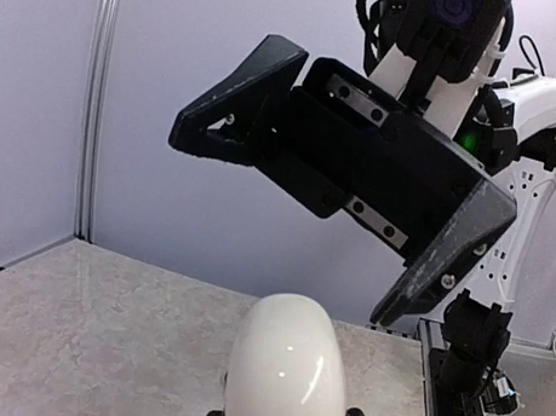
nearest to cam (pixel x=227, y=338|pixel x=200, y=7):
pixel x=227, y=338
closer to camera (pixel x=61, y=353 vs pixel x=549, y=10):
pixel x=61, y=353
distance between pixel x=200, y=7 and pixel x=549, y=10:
64.1 cm
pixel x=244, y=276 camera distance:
83.8 cm
